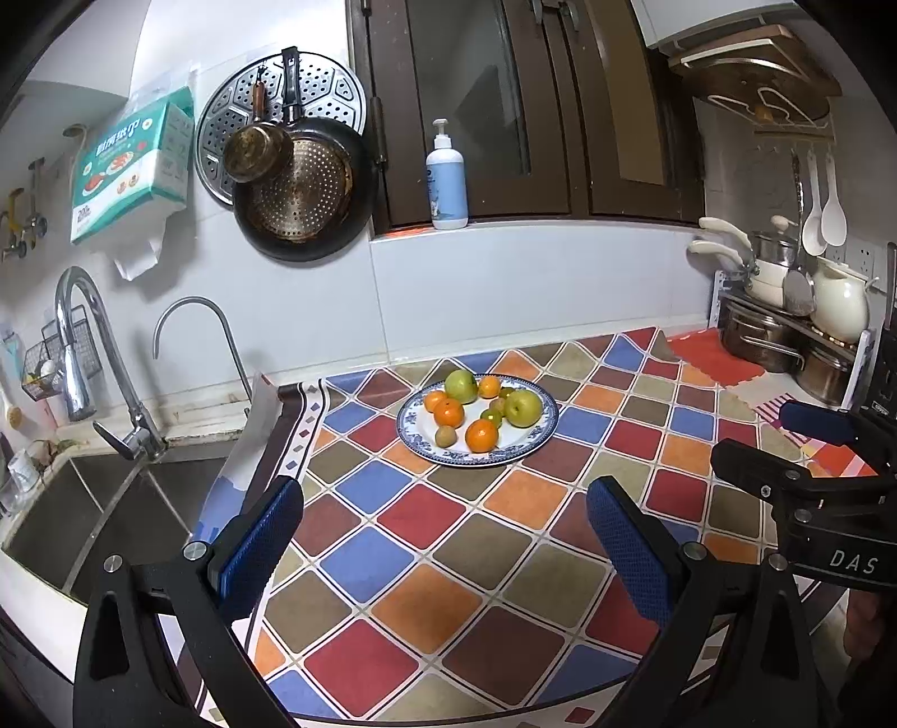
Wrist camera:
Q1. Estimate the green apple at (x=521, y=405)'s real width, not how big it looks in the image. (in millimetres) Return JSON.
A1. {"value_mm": 48}

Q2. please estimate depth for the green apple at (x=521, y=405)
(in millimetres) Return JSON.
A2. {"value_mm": 428}

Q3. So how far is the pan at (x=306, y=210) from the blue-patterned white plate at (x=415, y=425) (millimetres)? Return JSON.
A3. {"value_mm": 343}

